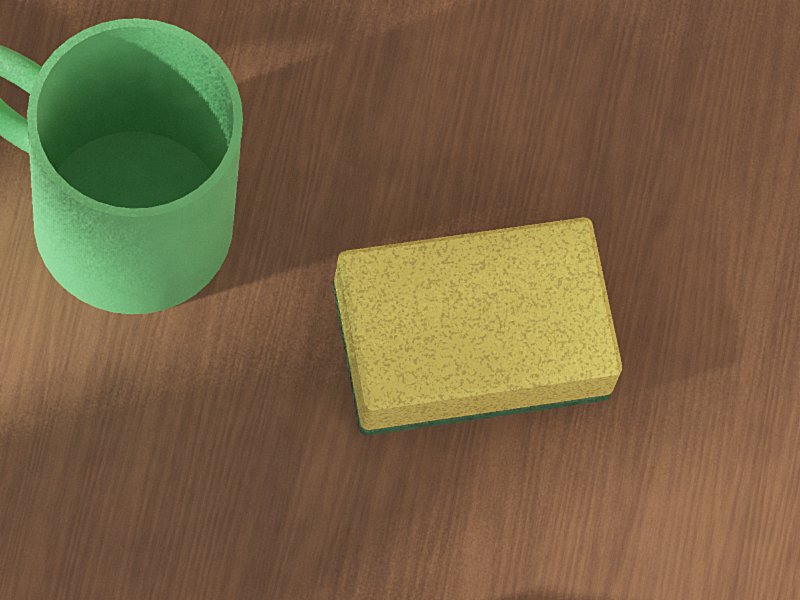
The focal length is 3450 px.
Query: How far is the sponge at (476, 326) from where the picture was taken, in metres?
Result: 1.21 m
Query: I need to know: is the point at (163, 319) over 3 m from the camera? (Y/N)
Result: N
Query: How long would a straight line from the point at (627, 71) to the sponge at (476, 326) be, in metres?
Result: 0.13 m
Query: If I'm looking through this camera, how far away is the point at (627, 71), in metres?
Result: 1.28 m
